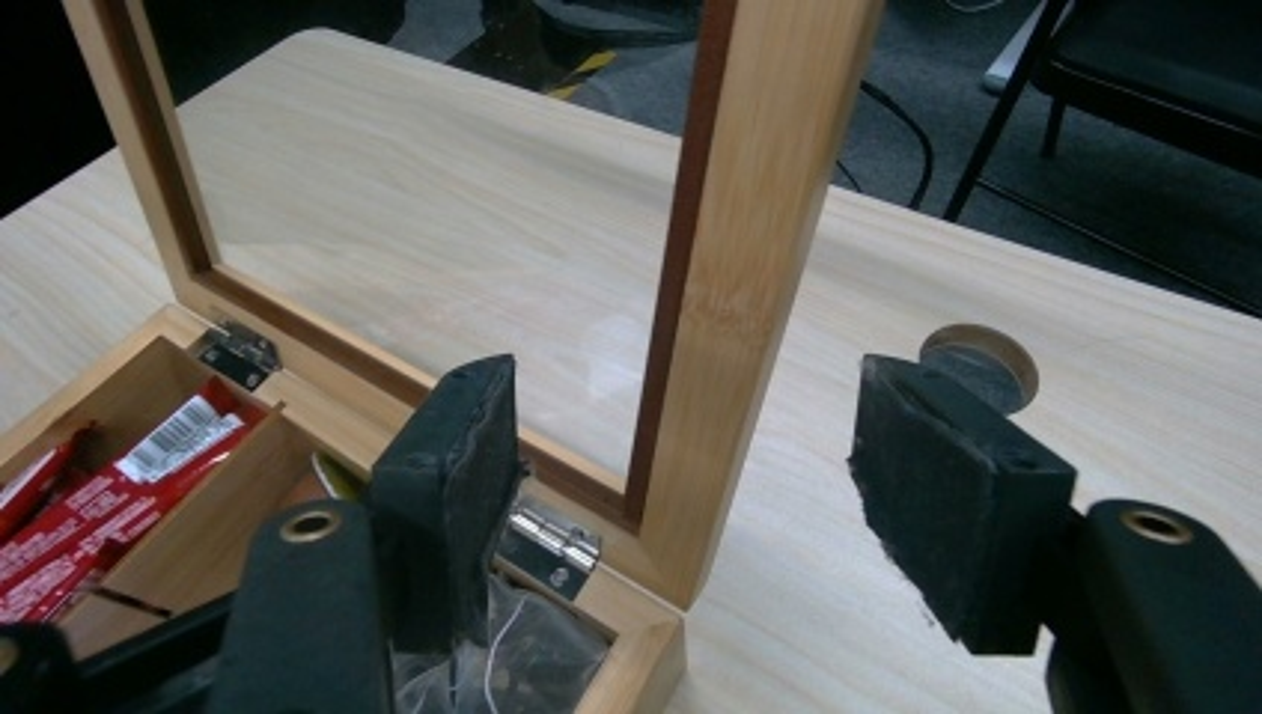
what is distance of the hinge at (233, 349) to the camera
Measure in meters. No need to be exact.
0.24
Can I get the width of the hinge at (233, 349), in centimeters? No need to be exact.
2
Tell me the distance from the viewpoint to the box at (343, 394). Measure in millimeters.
212
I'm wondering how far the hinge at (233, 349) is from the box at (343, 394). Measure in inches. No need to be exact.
2
